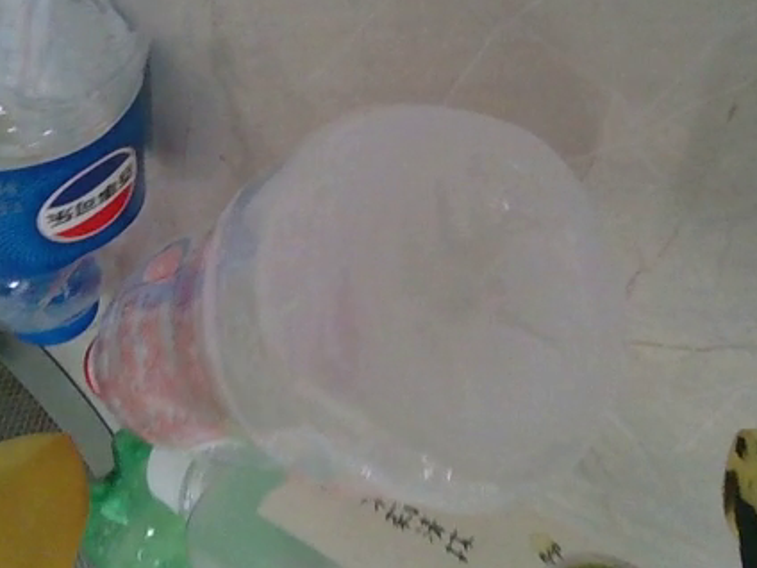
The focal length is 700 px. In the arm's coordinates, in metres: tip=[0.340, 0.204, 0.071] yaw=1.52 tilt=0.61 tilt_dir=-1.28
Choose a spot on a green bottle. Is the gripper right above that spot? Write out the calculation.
Green bottle: pixel (133, 540)
Spot straight below the gripper: (402, 467)
Error right in the picture ≈ -0.111 m
Error up in the picture ≈ -0.145 m
Picture right, in the arm's axes = (cos(yaw), sin(yaw)) = (cos(1.52), sin(1.52)) = (0.051, 0.999)
Picture up, in the arm's axes = (-sin(yaw), cos(yaw)) = (-0.999, 0.051)
Move = error right × picture right + error up × picture up = -0.111 × (0.051, 0.999) + (-0.145) × (-0.999, 0.051) = (0.139, -0.118) m
Goal = tip + move = (0.340, 0.204) + (0.139, -0.118) = (0.479, 0.086) m
Length of the move = √(0.139² + (-0.118)²) = 0.182 m
Lined up (within 0.02 m)? 0.182 ≥ 0.02, so no
